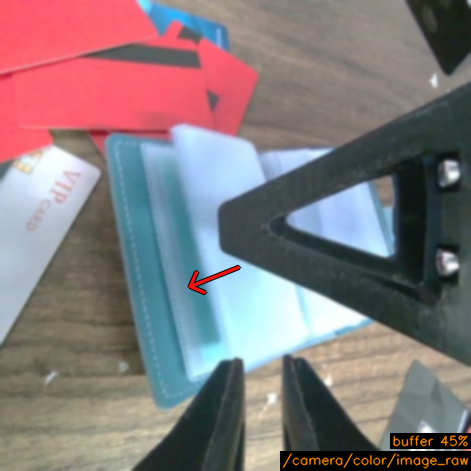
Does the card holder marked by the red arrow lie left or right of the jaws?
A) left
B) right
A
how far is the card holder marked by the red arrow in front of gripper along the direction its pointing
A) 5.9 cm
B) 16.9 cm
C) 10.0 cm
A
